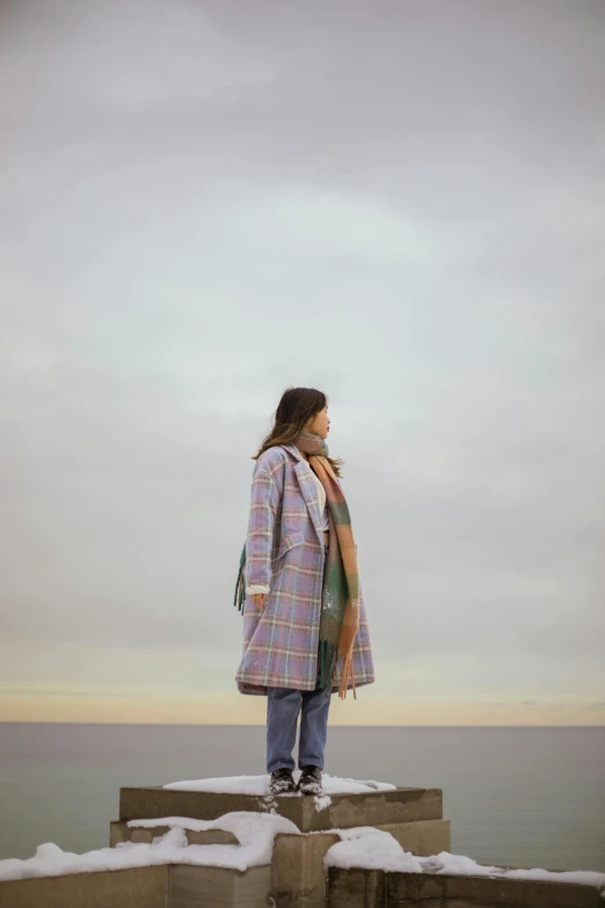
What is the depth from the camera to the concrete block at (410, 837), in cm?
509.0
